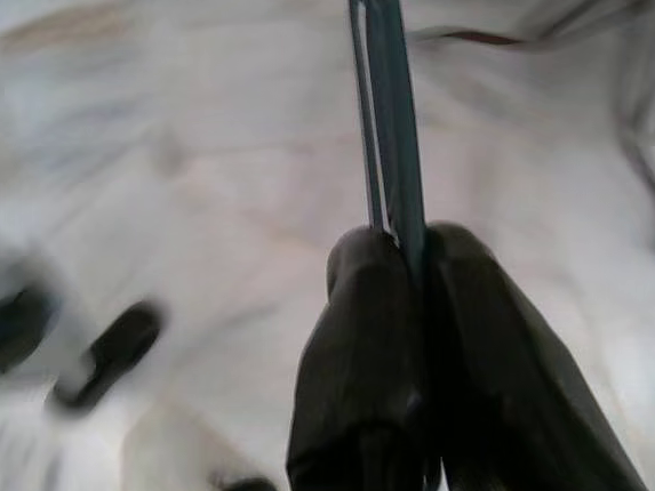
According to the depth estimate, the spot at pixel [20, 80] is eighty-seven centimetres from the camera.
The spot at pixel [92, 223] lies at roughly eighty-one centimetres from the camera.
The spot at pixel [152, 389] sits sixty-nine centimetres from the camera.
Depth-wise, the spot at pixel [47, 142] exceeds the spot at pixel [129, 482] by nineteen centimetres.
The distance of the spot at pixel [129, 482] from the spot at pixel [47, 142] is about sixty centimetres.
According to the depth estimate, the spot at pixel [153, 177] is eighty-three centimetres from the camera.
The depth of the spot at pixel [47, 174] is eighty-three centimetres.
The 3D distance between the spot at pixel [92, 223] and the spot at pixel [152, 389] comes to thirty-two centimetres.
